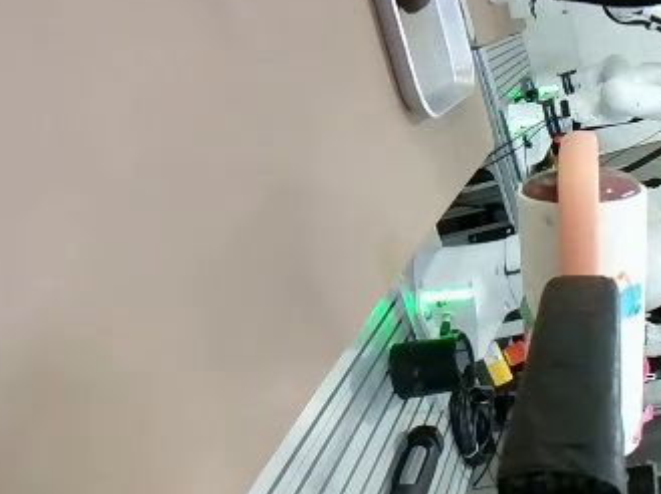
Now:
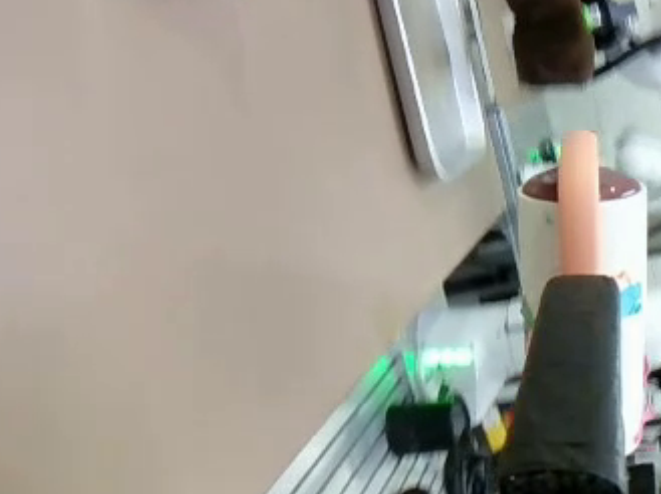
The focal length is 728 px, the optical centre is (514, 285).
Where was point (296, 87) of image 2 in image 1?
[288, 25]
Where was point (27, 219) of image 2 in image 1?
[27, 171]
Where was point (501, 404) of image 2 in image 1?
[501, 340]
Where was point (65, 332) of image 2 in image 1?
[74, 286]
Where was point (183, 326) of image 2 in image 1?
[193, 273]
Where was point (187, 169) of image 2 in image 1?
[186, 112]
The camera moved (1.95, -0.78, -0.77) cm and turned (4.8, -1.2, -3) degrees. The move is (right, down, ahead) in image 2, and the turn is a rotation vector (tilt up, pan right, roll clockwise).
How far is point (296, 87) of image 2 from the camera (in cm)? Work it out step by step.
Match in image 1: (288, 25)
Lens distortion: too large to triangulate
Depth: about 57.1 cm
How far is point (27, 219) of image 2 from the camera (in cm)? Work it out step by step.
Match in image 1: (27, 171)
Lens distortion: too large to triangulate
Depth: about 28.7 cm
